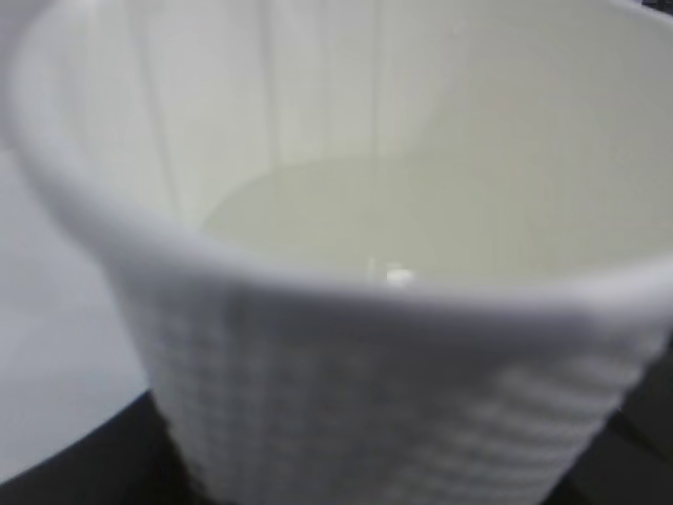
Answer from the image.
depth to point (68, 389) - 0.38 m.
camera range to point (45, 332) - 0.43 m.
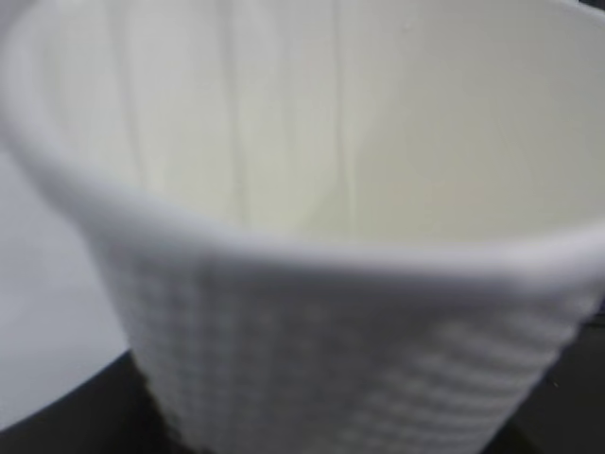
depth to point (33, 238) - 0.53 m.
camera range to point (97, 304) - 0.45 m.
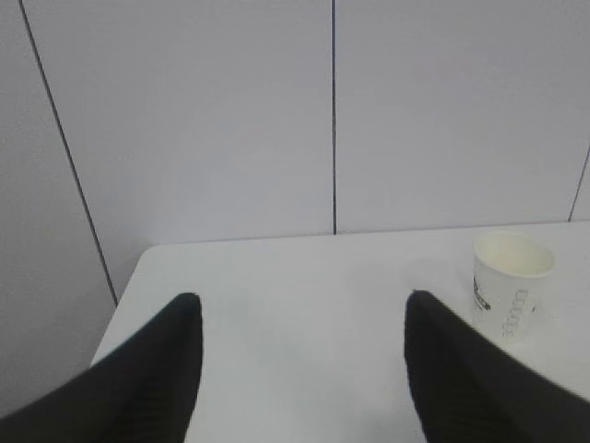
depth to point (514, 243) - 0.55 m.
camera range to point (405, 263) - 0.69 m.
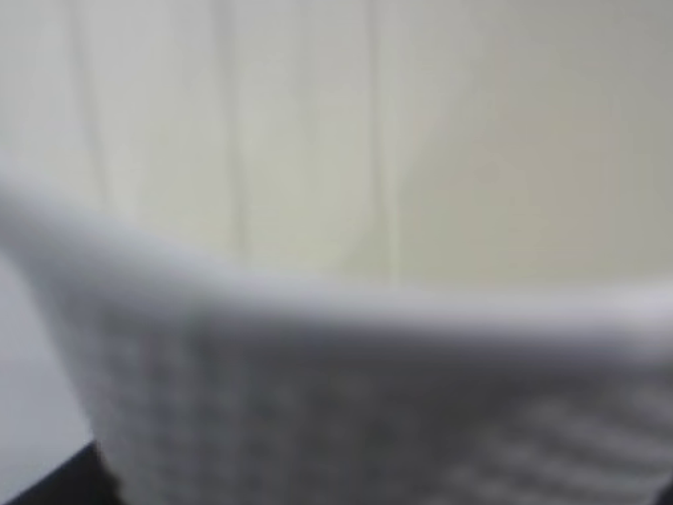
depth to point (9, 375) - 0.45 m.
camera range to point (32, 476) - 0.38 m.
